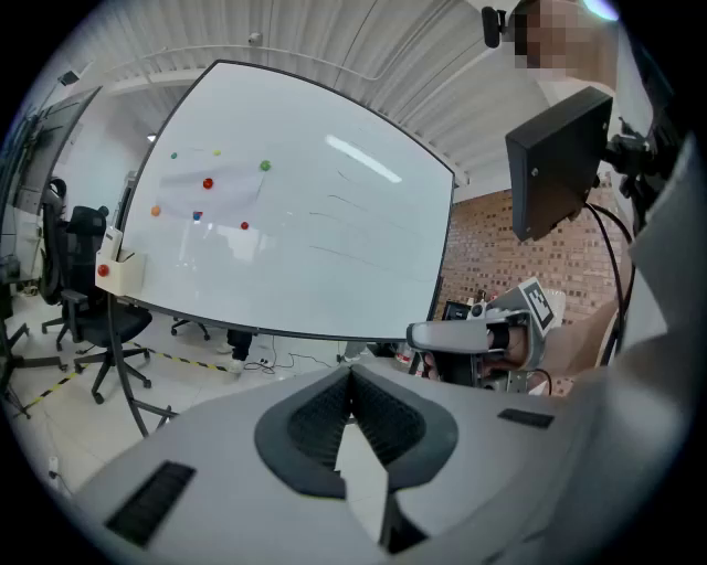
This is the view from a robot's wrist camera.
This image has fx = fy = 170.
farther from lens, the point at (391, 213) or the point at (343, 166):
The point at (391, 213)
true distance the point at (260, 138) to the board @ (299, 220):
31.3 cm
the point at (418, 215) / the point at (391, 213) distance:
15.3 cm
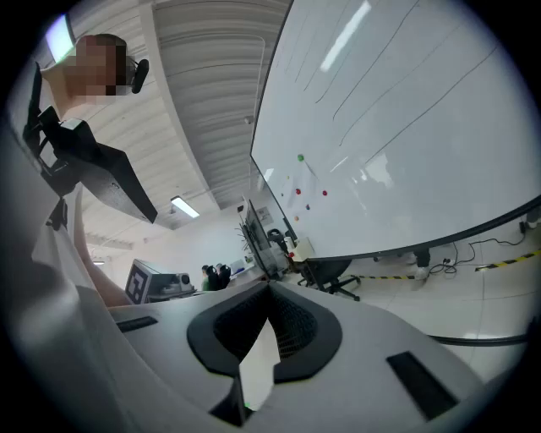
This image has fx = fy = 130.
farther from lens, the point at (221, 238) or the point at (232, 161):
The point at (221, 238)
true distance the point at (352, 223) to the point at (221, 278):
298.3 cm
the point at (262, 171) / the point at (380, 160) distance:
80.2 cm
